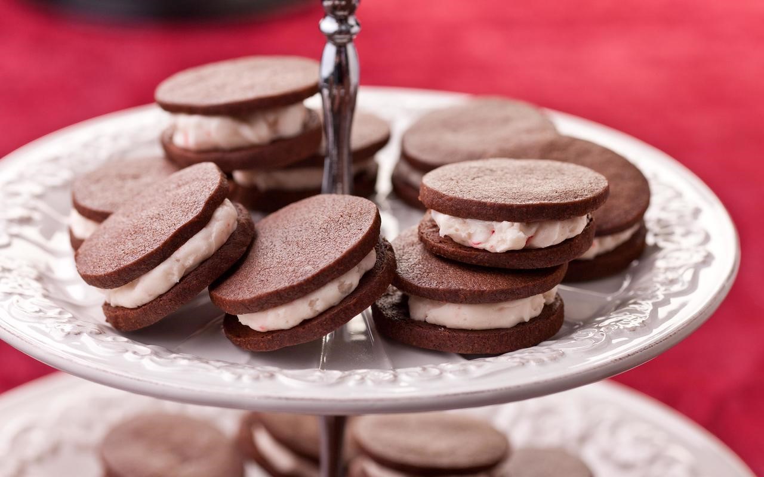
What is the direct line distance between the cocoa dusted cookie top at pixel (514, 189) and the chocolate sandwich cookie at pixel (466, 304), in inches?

Best guess: 1.4in.

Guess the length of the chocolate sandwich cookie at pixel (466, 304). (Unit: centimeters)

Maybe 5.0cm.

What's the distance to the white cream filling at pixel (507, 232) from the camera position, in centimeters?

33.7cm, roughly.

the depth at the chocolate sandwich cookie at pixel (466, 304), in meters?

Roughly 0.341m from the viewpoint.

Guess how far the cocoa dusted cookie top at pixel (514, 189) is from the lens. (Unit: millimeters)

Approximately 342mm.

